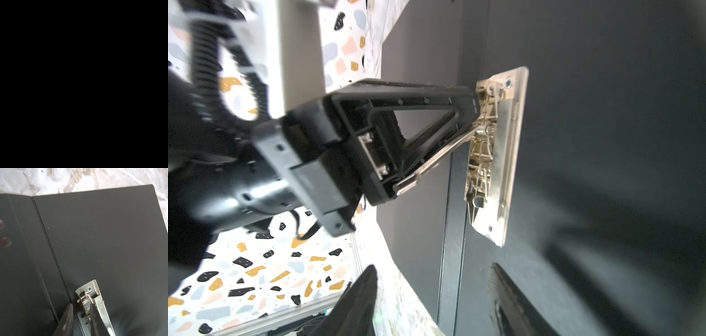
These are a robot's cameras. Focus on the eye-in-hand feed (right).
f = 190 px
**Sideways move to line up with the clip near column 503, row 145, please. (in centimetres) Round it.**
right 4 centimetres

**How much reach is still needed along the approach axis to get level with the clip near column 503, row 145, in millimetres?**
43 millimetres

